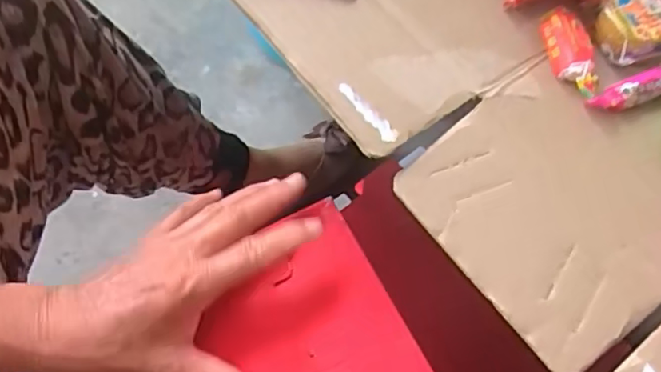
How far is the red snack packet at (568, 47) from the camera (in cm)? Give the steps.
Opposite edges: (554, 9), (588, 98)
Actual span: about 5.5 cm
Apparent span = sqrt((588 - 554)^2 + (98 - 9)^2) = 95 px
Focal length: about 600 px
Distance from the camera = focal length * actual span / apparent span = 600 * 5.5 / 95 = 34.7 cm
